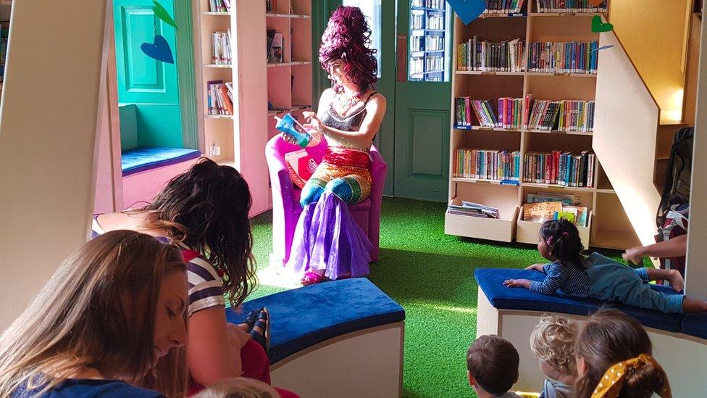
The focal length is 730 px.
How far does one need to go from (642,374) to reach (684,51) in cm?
406

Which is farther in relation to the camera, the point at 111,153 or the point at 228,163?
the point at 228,163

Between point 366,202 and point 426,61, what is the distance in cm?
230

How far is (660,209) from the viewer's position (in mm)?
4125

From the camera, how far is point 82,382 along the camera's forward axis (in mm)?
1024

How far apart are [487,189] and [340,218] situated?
1.76 meters

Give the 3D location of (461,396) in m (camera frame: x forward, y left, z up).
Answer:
(3.18, -0.47, -0.86)

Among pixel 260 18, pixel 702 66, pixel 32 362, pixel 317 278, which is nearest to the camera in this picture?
pixel 32 362

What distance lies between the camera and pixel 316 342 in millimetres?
2762

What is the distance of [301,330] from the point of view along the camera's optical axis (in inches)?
108

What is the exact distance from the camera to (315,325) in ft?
9.13

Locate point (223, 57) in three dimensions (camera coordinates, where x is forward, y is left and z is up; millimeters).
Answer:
(5969, 1060, 1151)

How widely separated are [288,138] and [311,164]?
1.60 feet

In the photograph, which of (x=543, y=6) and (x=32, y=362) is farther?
(x=543, y=6)

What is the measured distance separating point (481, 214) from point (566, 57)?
1.29m

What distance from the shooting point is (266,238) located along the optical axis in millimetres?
5645

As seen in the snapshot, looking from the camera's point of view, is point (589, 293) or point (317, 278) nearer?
point (589, 293)

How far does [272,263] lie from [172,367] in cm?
365

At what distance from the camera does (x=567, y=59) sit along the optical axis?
5238 mm

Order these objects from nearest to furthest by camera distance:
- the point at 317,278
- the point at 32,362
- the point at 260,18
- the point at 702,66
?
the point at 32,362
the point at 702,66
the point at 317,278
the point at 260,18

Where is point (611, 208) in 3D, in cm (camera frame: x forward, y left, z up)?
(565, -199, -7)

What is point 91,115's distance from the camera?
175 cm

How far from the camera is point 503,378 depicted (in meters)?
2.27
